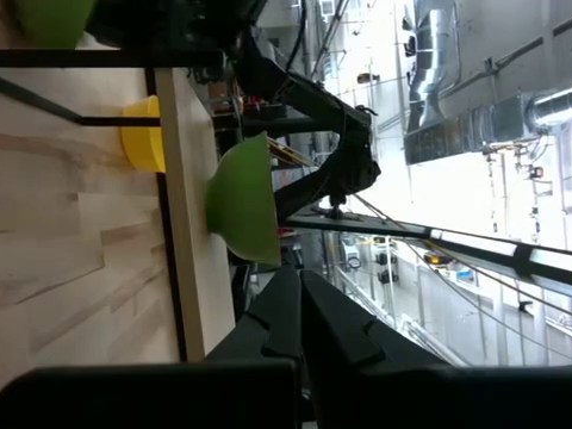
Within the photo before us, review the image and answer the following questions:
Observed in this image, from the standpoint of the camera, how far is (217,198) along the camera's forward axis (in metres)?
0.316

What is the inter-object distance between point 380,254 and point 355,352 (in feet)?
12.229

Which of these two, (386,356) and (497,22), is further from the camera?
(497,22)

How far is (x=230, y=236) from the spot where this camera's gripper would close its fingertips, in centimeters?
21.4

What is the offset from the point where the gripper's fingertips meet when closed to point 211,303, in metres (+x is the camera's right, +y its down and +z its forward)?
(-0.063, 0.049, 0.188)

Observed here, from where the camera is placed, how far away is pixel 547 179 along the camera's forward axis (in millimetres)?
2356

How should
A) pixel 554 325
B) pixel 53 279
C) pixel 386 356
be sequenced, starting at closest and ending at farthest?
pixel 386 356, pixel 53 279, pixel 554 325

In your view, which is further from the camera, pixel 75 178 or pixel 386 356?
pixel 75 178

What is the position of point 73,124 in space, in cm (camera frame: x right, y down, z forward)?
(-22.2, -9.4, 39.2)

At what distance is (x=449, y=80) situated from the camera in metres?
2.966

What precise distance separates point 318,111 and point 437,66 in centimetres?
286.4

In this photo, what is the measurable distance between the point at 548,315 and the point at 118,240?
8.967 ft

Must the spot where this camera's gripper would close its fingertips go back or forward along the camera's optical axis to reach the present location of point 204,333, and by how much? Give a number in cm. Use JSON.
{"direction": "forward", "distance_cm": 14.5}

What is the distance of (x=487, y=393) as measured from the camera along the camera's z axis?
0.119 ft

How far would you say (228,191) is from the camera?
0.309 metres

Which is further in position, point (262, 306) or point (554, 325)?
point (554, 325)

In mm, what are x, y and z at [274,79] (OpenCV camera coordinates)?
(-15, -171, 491)

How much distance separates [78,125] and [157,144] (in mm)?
139

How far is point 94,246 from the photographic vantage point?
0.414 m

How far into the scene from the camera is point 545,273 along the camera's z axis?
1895 mm

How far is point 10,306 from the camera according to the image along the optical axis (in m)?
0.268

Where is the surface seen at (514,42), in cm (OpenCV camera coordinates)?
(141.8, -107.2, 246.2)

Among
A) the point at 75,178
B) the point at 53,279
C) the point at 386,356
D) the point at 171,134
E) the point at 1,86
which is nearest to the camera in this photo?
the point at 386,356

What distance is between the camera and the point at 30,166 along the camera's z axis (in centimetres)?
31.2

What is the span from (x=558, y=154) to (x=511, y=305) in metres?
1.040

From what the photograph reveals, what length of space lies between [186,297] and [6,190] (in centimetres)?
16.5

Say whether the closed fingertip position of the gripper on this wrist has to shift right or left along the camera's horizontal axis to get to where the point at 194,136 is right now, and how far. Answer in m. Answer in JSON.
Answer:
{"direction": "left", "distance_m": 0.076}
